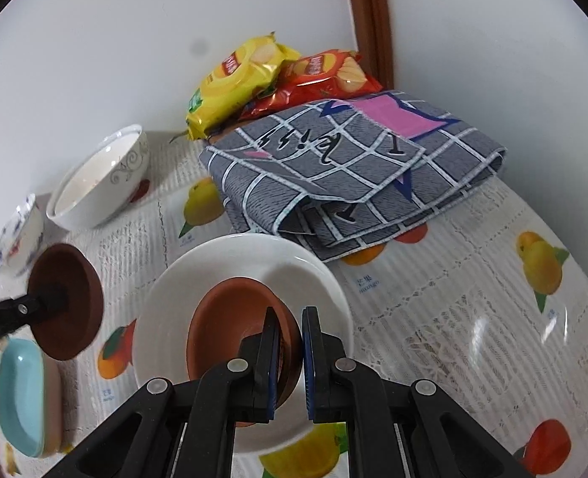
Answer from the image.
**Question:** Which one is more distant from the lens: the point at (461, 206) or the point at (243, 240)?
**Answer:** The point at (461, 206).

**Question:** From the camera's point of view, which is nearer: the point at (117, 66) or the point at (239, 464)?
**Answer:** The point at (239, 464).

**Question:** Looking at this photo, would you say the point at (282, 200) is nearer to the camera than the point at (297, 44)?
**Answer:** Yes.

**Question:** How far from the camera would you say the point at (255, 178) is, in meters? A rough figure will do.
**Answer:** 0.18 metres.

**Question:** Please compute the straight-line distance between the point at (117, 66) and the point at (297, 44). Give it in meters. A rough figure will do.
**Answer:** 0.32 metres.

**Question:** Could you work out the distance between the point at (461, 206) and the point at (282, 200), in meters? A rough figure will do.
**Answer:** 0.17 metres.

